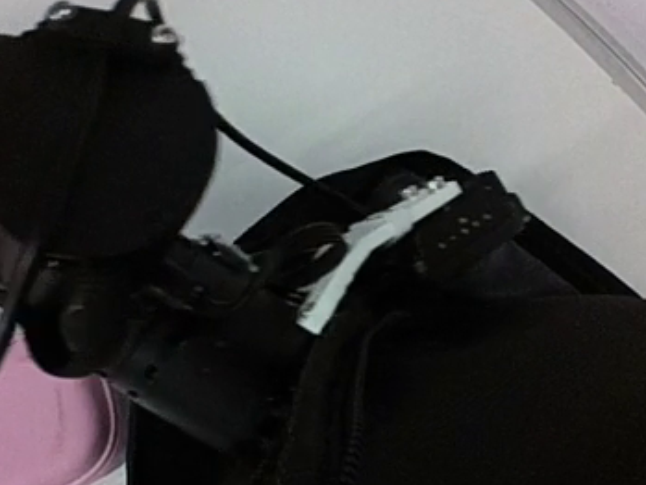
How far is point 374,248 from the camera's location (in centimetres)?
22.5

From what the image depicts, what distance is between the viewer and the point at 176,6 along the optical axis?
479mm

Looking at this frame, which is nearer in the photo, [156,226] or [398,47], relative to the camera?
[156,226]

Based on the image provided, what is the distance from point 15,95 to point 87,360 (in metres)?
0.091

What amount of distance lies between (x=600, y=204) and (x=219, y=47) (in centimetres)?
30.4

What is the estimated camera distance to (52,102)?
0.115 meters

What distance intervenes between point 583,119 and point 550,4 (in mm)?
120

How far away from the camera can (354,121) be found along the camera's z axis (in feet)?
1.457

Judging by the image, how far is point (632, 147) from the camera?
1.476 feet

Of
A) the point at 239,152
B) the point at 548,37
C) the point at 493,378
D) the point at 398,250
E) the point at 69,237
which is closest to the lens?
the point at 69,237

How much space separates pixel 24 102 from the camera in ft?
0.373

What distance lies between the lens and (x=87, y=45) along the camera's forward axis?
11.9 centimetres

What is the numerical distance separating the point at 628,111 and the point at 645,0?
9.8 centimetres

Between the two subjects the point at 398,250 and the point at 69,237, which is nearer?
the point at 69,237

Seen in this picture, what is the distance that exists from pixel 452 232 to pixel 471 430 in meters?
0.091

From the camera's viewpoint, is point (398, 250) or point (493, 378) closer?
point (398, 250)

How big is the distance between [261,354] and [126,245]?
3.25 inches

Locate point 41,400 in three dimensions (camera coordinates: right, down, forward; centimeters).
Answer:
(-15.4, 8.5, 31.8)

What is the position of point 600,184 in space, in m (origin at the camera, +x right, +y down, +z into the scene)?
(0.202, -0.044, 0.436)

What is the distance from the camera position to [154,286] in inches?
6.94

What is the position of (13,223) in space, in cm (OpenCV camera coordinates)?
(-5.7, -0.4, 10.9)

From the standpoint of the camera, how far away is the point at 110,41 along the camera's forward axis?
120 mm

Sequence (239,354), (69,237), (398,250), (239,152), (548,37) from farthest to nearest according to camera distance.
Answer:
(548,37)
(239,152)
(398,250)
(239,354)
(69,237)
